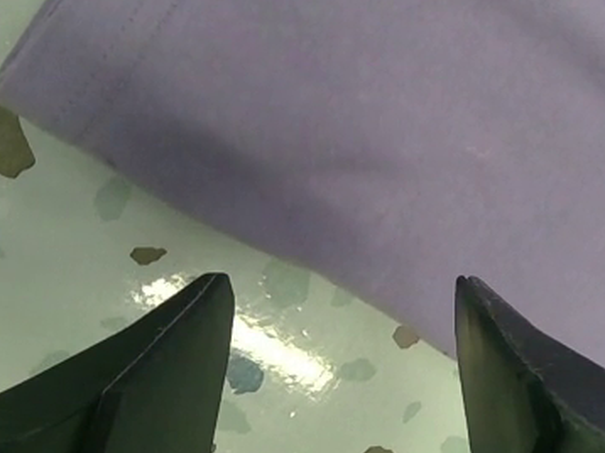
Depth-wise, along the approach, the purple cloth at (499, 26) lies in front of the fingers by 9 cm.
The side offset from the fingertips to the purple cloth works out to 5 cm to the right.
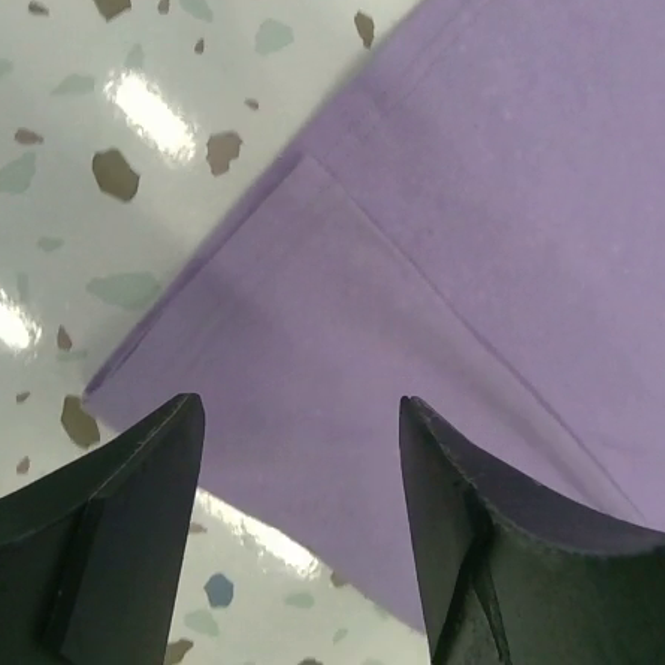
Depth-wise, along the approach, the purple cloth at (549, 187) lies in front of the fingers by 13 cm.
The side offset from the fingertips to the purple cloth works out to 10 cm to the right.
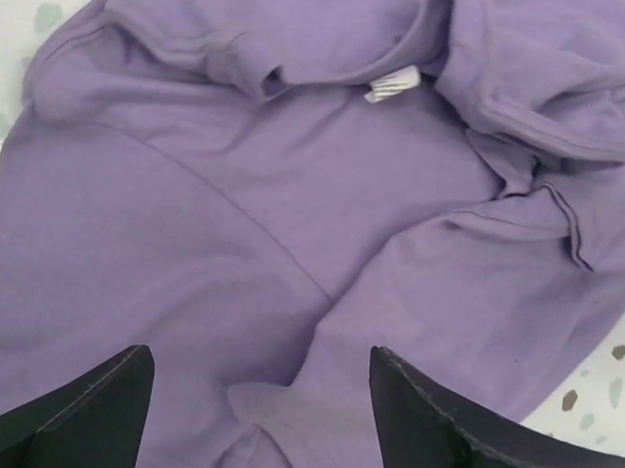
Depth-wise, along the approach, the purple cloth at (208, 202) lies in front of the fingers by 11 cm.
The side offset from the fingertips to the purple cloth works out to 3 cm to the left.
